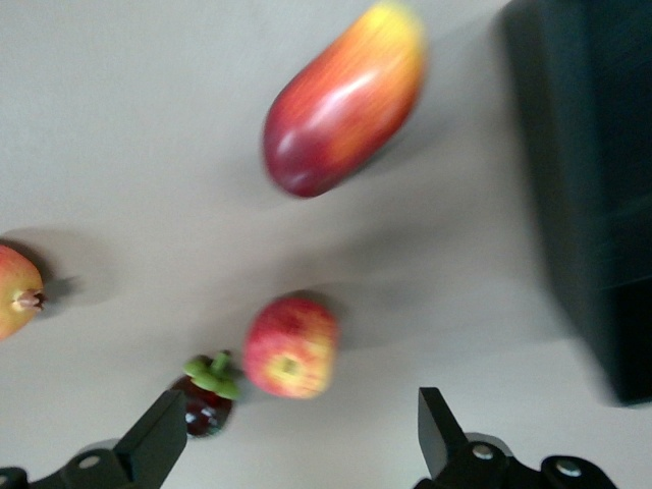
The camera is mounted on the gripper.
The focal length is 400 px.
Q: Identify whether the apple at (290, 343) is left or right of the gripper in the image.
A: left
